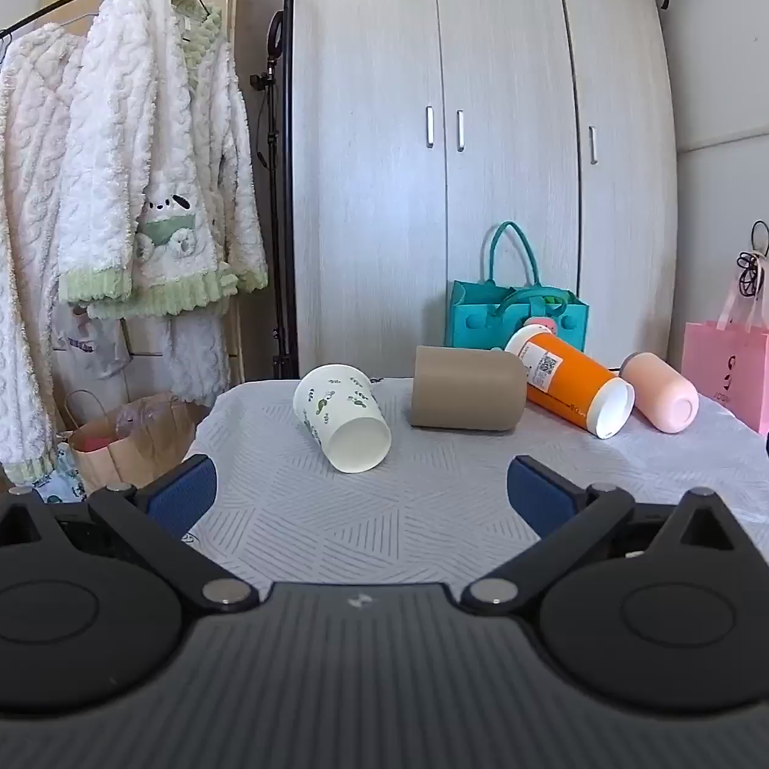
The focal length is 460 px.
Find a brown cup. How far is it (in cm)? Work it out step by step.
Position in the image: (461, 387)
Opposite edges: (466, 429), (470, 349)
Size in the image = √((470 - 466)² + (429 - 349)²) = 80 px
Real size ≈ 7.2 cm
Depth = focal length × real size / size in the image = 460 × 7.2 / 80 = 41.4 cm
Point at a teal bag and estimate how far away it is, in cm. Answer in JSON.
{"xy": [485, 316], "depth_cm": 85.4}
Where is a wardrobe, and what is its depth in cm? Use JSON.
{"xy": [454, 107], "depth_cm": 92.4}
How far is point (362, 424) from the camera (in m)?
0.338
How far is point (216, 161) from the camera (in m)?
0.841
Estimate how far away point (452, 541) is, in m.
0.266
